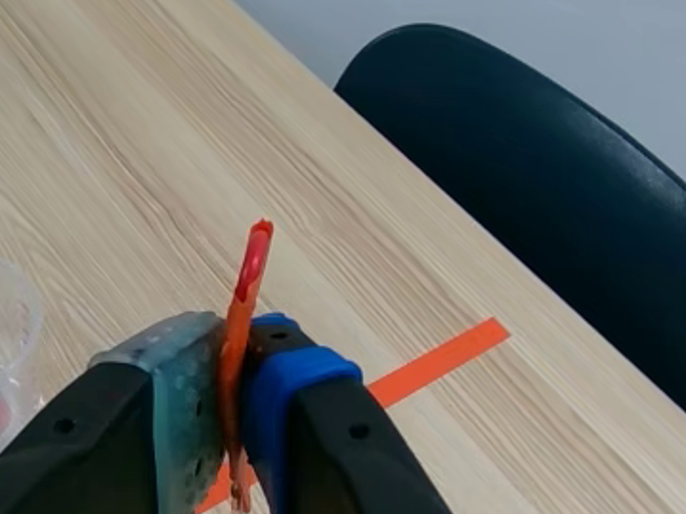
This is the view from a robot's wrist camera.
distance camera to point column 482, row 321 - 545 millimeters
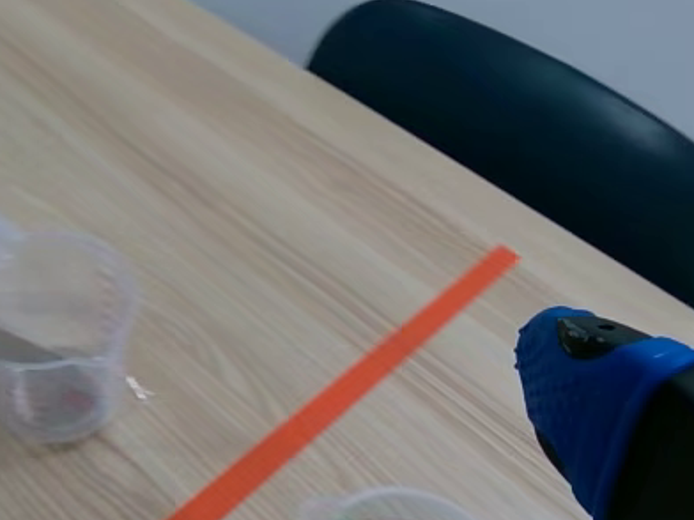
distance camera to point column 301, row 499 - 372 millimeters
